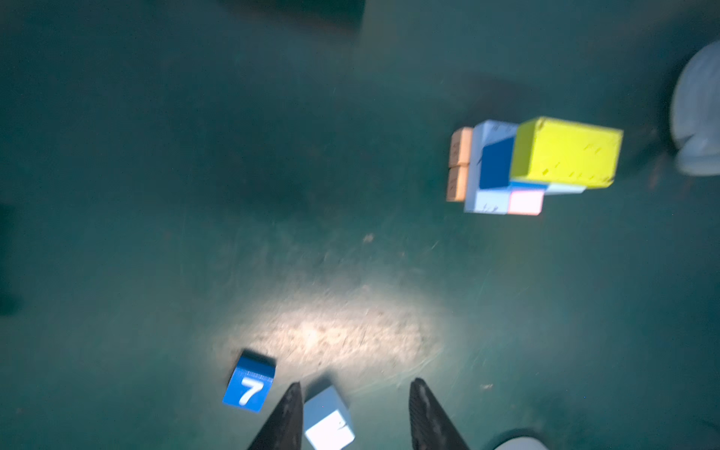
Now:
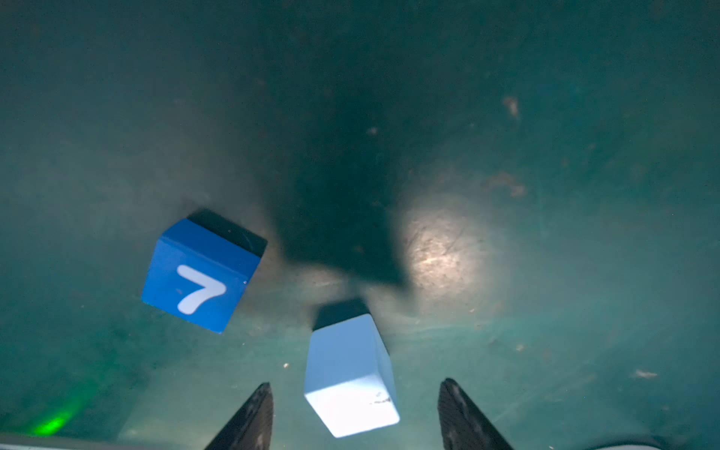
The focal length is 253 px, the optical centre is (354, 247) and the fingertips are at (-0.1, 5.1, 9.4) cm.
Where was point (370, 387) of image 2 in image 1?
[336, 419]
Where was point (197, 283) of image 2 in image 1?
[249, 386]
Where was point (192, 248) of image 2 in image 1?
[248, 369]
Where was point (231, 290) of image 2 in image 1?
[264, 386]
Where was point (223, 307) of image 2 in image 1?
[260, 396]
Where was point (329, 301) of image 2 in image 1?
[311, 383]
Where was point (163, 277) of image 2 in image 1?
[234, 387]
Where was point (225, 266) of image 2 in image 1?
[261, 375]
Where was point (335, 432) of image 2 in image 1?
out of view
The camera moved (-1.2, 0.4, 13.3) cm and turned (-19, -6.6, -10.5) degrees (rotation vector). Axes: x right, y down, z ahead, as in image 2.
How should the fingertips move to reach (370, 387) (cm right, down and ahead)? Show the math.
Same point in image 1: (336, 419)
Lens distortion: small, but non-square pixels can throw off triangulation
Depth by eye ≈ 9.2 cm
Right of the camera ≈ 0.6 cm
Down from the camera ≈ 4.7 cm
From the fingertips = (right, down, depth) − fingertips = (0.6, 4.7, 9.2) − (-0.1, 5.1, 9.4) = (0.7, -0.4, -0.2) cm
Between the fingers? yes
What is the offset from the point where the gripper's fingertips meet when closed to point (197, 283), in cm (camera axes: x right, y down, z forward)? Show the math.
Same point in image 1: (249, 386)
Lens distortion: small
Corrected for the turn = (249, 386) rotated by (19, 6.6, 10.5) degrees = (277, 272)
Parallax in x = 277 − 197 = 80 px
Pixels from centre = 277 − 354 = -77 px
Depth = (focal length × move right − pixels from centre × move ahead) / parallax = (253 × (-1.2) − (-77) × 13.3) / 80 = (-303.6 − (-1024.1)) / 80 = 720.5 / 80 = 9.0 cm
Right of the camera = (x − centre x) × depth / focal length = (197 − 354) × 9.0 / 253 = -5.6 cm
Down from the camera = (y − centre y) × depth / focal length = (283 − 247) × 9.0 / 253 = 1.3 cm
From the fingertips = (right, down, depth) − fingertips = (-5.6, 1.3, 9.0) − (-0.1, 5.1, 9.4) = (-5.5, -3.8, -0.4) cm
Between the fingers? no
